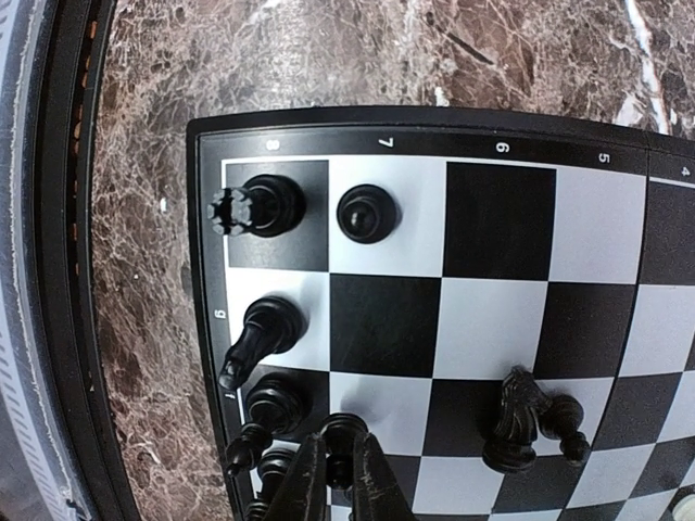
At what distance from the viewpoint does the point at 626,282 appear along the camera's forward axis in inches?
3.50

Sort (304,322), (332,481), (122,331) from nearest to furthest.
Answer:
(332,481), (304,322), (122,331)

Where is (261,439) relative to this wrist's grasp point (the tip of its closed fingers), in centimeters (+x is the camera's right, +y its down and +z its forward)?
(-2.2, -0.2, 0.1)

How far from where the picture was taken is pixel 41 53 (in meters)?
0.13

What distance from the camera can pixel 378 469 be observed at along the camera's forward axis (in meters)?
0.07

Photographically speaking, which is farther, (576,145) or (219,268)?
(219,268)

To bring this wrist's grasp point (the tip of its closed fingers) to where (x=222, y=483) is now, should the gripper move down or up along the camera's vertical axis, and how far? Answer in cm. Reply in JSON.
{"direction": "down", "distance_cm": 5.9}

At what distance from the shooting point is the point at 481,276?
0.10m

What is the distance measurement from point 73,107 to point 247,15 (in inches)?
3.68

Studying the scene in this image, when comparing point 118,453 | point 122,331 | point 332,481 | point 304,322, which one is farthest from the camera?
point 118,453

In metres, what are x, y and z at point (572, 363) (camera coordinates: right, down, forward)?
(0.073, 0.032, 0.097)

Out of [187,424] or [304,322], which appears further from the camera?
[187,424]

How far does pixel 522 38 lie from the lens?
0.311 ft

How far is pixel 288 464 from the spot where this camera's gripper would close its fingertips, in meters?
0.03

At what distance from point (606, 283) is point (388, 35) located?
10.2 cm

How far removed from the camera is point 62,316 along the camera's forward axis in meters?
0.15

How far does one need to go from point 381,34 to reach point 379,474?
123mm

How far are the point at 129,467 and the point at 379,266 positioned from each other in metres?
0.19

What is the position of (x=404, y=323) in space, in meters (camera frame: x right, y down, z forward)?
(0.019, 0.018, 0.104)

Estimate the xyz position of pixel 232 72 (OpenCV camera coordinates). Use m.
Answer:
(-0.036, -0.065, 0.114)

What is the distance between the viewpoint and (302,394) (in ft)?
0.38

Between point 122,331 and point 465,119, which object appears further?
point 122,331

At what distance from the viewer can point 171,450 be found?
0.16 metres

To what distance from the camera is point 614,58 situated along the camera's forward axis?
0.09 metres

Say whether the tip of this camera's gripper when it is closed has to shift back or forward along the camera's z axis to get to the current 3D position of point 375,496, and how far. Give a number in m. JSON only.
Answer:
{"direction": "back", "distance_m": 0.029}

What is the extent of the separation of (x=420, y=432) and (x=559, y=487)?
6.5 cm

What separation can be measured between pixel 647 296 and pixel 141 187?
0.18 m
